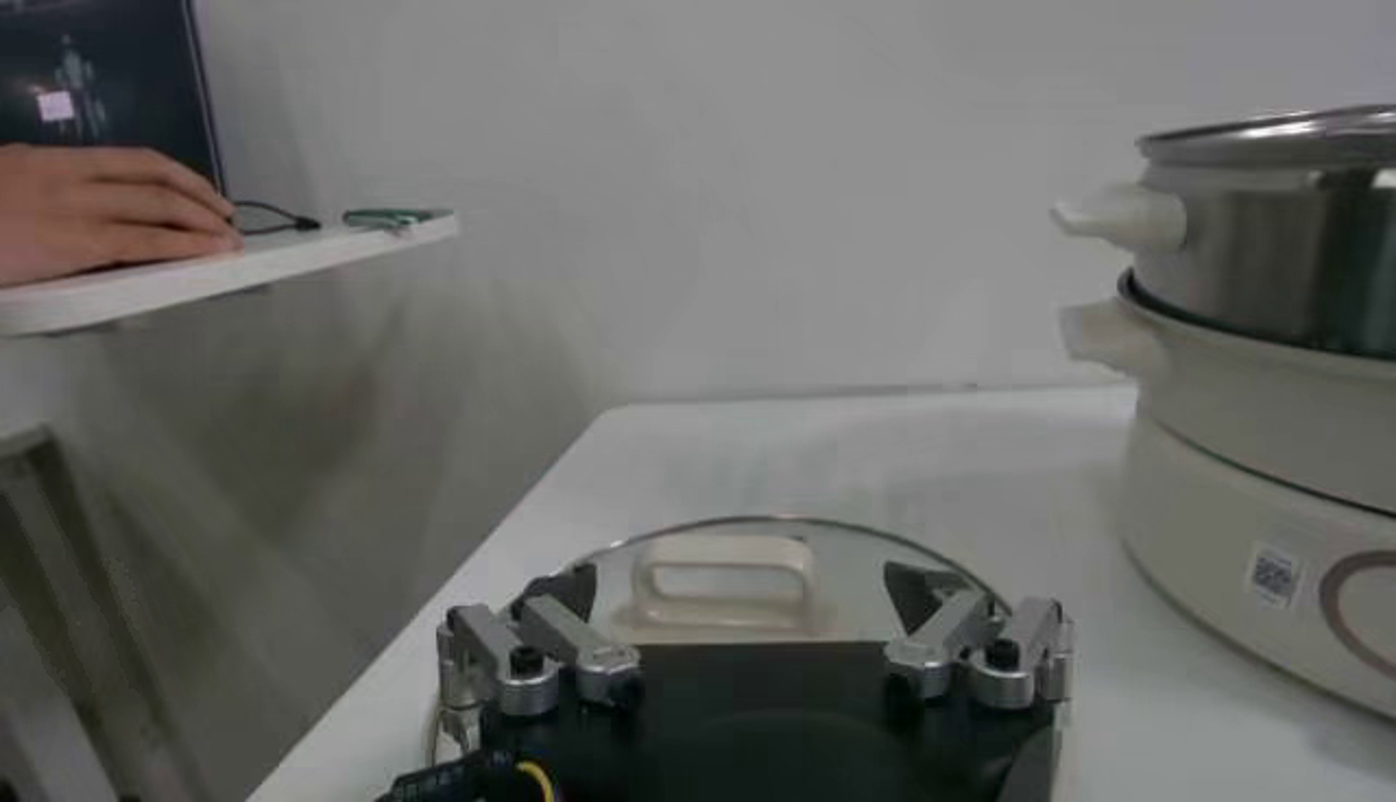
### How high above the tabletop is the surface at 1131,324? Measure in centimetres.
About 13.9cm.

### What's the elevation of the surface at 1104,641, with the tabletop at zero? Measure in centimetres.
About 0.0cm.

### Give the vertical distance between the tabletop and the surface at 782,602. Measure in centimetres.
About 3.5cm.

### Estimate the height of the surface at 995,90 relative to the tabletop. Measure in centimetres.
About 25.7cm.

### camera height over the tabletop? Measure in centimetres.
About 23.7cm.

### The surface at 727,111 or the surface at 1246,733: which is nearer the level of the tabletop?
The surface at 1246,733.

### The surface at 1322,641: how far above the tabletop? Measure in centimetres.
About 3.4cm.

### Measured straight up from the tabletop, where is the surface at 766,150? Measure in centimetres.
About 22.8cm.

